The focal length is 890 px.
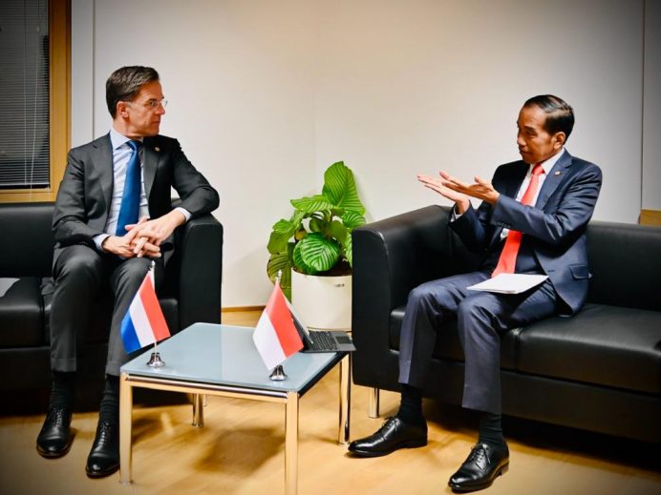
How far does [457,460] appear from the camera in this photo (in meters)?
3.18

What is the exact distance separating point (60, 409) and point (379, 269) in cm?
130

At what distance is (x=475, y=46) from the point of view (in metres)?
4.63

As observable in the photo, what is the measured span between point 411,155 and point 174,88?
1364 millimetres

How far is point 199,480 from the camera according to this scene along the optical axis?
2990mm

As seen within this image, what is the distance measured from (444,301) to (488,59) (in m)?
1.79

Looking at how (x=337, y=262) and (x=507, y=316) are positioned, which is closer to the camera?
(x=507, y=316)

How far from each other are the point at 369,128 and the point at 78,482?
2772 mm

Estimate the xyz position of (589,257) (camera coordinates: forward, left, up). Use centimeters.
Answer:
(356, -104, -4)

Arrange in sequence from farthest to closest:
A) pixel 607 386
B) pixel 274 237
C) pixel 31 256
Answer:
pixel 274 237 > pixel 31 256 > pixel 607 386

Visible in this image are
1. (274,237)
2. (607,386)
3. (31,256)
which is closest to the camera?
(607,386)

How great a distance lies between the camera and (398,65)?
493 cm

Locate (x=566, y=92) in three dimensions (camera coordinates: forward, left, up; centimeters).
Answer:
(430, -114, 75)

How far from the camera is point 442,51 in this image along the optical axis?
4.76 metres

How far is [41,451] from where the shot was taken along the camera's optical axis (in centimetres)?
318

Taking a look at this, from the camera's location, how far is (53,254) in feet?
13.0

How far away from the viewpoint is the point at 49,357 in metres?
3.46

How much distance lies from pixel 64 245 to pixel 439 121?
2.16 metres

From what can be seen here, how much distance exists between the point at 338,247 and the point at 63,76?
1.69m

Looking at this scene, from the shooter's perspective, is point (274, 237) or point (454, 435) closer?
point (454, 435)

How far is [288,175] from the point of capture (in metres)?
5.21

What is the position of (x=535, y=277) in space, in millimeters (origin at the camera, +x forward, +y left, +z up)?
(3295, -758, -110)

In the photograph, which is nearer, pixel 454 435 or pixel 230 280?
pixel 454 435
